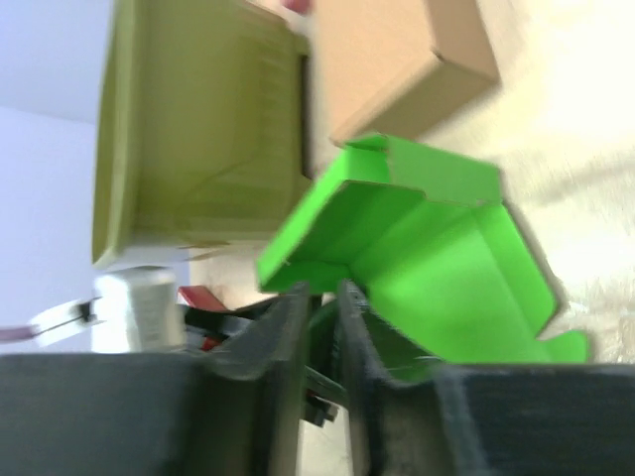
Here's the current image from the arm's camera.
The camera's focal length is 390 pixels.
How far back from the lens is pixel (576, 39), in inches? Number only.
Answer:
7
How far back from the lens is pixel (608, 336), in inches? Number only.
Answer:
7
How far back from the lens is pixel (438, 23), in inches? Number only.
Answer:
8
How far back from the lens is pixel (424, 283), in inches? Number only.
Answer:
10
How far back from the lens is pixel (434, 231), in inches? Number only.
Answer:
10
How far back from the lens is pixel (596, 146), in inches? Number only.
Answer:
7
